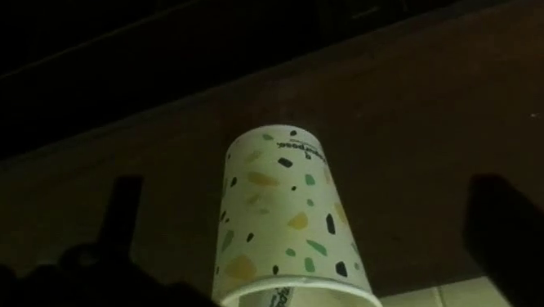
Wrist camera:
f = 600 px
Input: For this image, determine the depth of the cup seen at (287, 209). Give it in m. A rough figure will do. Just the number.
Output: 0.30
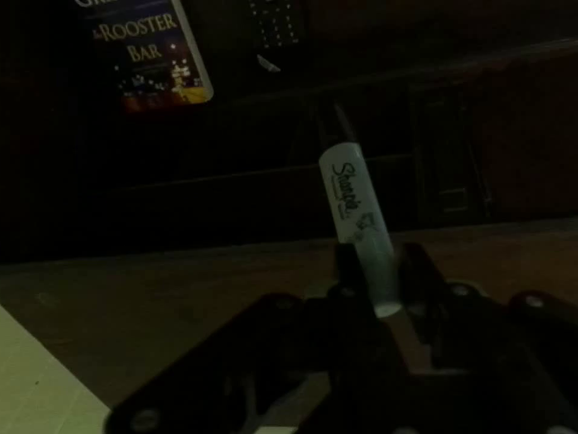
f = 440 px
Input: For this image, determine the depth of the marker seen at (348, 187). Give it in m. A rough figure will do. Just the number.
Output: 0.19
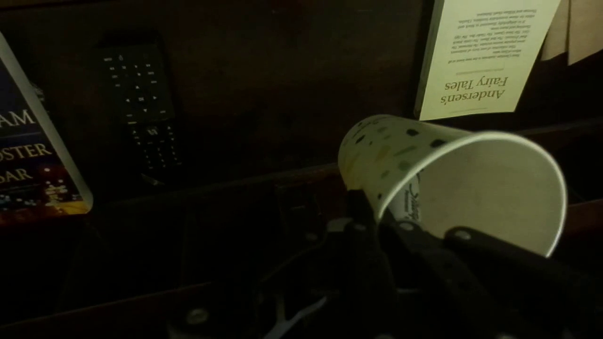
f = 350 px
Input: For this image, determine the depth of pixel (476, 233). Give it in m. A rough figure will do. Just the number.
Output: 0.12
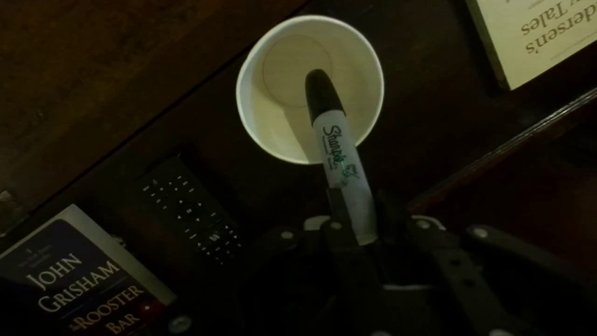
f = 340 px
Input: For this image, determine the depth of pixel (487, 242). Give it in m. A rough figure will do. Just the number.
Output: 0.11
